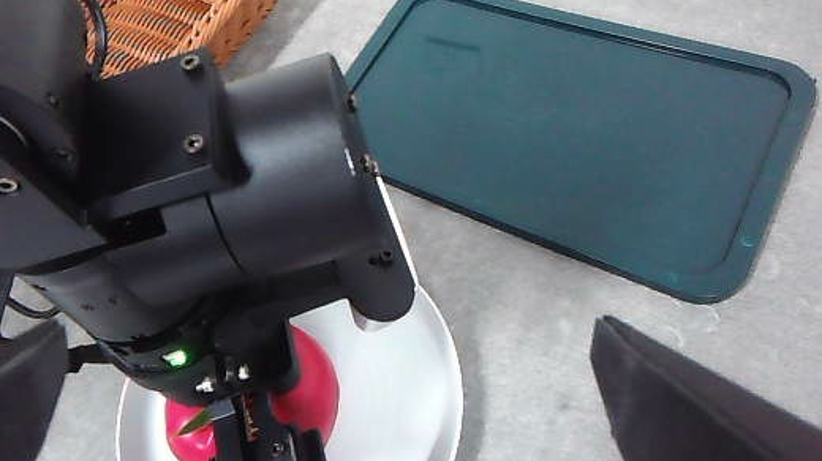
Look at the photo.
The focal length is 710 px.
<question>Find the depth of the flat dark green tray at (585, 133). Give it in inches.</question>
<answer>Roughly 16.8 inches.</answer>
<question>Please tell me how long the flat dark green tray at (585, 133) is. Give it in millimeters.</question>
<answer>I'd say 268 millimeters.</answer>
